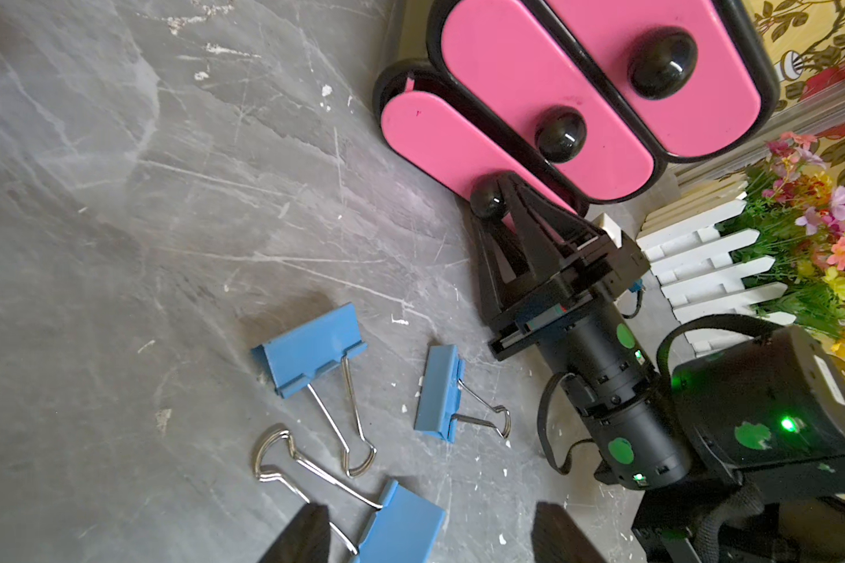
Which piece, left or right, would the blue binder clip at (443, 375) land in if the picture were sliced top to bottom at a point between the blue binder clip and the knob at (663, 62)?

left

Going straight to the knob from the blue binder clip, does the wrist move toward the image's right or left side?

right

